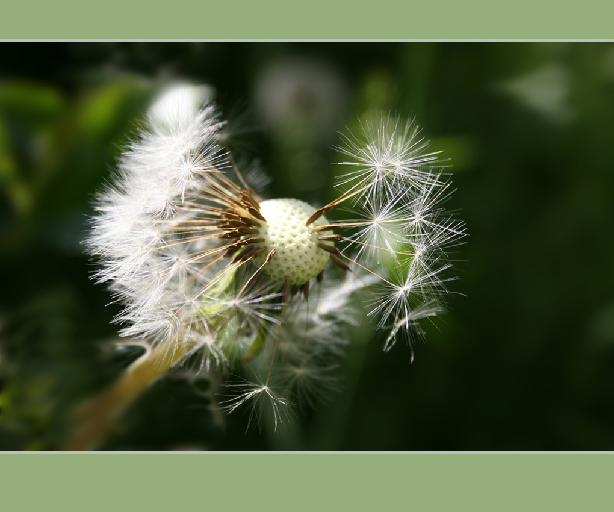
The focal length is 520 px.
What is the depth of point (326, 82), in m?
0.081
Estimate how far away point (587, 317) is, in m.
0.083
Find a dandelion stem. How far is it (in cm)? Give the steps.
Location: (119, 397)
Edges: (62, 450), (190, 344)
Size in pixels = √((190 − 62)² + (450 − 344)²) = 166 px
Actual size ≈ 2.1 cm
Depth = focal length × actual size / size in pixels = 520 × 2.1 / 166 = 6.6 cm
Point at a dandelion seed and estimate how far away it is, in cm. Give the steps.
Location: (267, 252)
Edges: (89, 243), (448, 261)
Size in pixels = √((448 − 89)² + (261 − 243)²) = 359 px
Actual size ≈ 3.9 cm
Depth = focal length × actual size / size in pixels = 520 × 3.9 / 359 = 5.6 cm
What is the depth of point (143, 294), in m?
0.057
